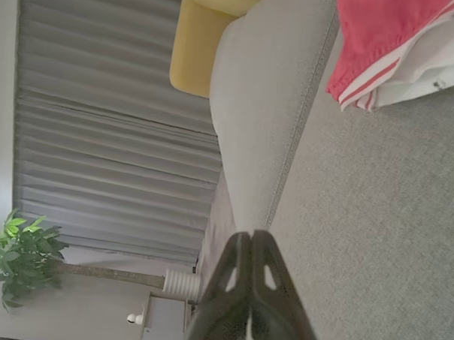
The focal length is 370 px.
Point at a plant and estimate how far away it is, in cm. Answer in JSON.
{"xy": [24, 248], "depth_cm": 319.8}
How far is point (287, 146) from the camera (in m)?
0.589
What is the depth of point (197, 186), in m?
3.994
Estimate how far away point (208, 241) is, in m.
3.788
